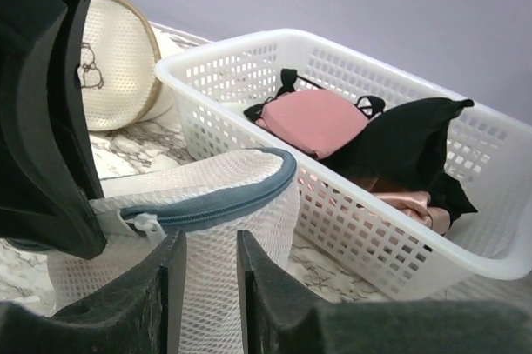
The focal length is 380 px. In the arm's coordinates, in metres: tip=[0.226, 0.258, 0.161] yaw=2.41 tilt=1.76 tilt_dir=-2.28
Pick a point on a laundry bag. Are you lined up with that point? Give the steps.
Laundry bag: at (127, 98)
Going straight down, the gripper lands at: (198, 301)
Offset right in the picture ≈ -0.088 m
Offset up in the picture ≈ 0.296 m
Picture right, in the arm's axes = (cos(yaw), sin(yaw)) = (cos(2.41), sin(2.41)) = (-0.744, 0.668)
Picture up, in the arm's axes = (-sin(yaw), cos(yaw)) = (-0.668, -0.744)
Move = offset right * picture right + offset up * picture up = -0.088 * (-0.744, 0.668) + 0.296 * (-0.668, -0.744) = (-0.132, -0.279) m
Goal = tip + move = (0.226, 0.258) + (-0.132, -0.279) = (0.094, -0.021) m
Distance to move = sqrt((-0.132)^2 + (-0.279)^2) = 0.309 m
Lined up (within 0.02 m)? 0.309 >= 0.02, so no
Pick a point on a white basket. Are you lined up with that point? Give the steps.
White basket: at (409, 261)
Going straight down, the gripper lands at: (198, 301)
Offset right in the picture ≈ 0.156 m
Offset up in the picture ≈ 0.074 m
Picture right, in the arm's axes = (cos(yaw), sin(yaw)) = (cos(2.41), sin(2.41)) = (-0.744, 0.668)
Picture up, in the arm's axes = (-sin(yaw), cos(yaw)) = (-0.668, -0.744)
Move = offset right * picture right + offset up * picture up = 0.156 * (-0.744, 0.668) + 0.074 * (-0.668, -0.744) = (-0.165, 0.049) m
Goal = tip + move = (0.226, 0.258) + (-0.165, 0.049) = (0.061, 0.307) m
Distance to move = sqrt((-0.165)^2 + 0.049^2) = 0.172 m
Lined up (within 0.02 m)? 0.172 >= 0.02, so no
